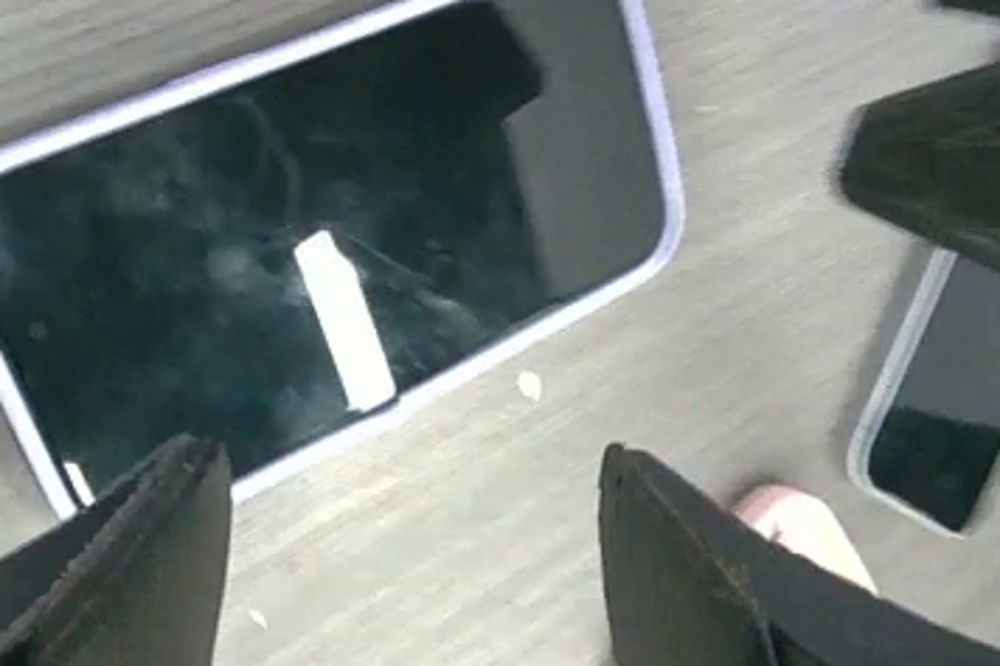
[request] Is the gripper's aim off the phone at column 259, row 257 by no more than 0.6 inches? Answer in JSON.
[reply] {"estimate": false}
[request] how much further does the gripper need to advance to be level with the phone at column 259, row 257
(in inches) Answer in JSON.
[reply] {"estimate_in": 2.4}
